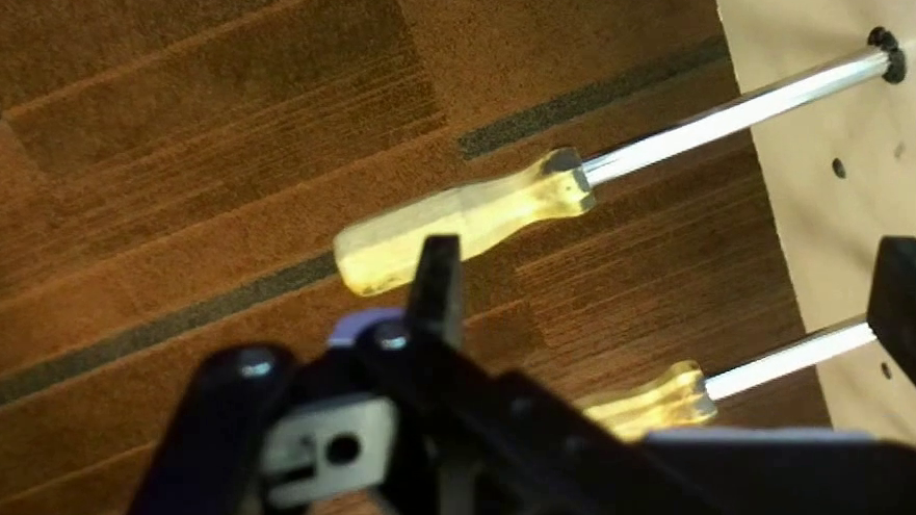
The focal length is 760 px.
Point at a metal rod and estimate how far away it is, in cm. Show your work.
Location: (845, 73)
Endpoints: (584, 174), (889, 55)
Size in pixels = √((889 - 584)² + (174 - 55)²) = 327 px
Actual size ≈ 16.3 cm
Distance = focal length × actual size / size in pixels = 760 × 16.3 / 327 = 37.9 cm
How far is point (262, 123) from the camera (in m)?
1.19
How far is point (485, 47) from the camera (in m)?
1.18
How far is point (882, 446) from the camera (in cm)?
9.5
